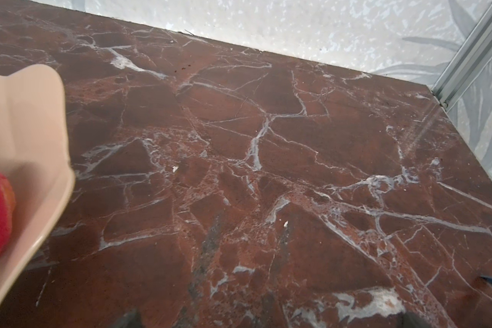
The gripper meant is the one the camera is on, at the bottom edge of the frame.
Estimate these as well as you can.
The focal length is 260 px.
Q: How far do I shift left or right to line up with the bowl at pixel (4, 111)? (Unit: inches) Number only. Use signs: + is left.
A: 6.6
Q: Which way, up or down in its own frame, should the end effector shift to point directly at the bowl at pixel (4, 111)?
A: up
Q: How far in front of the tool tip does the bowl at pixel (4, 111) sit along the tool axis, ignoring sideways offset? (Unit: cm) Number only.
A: 10.8
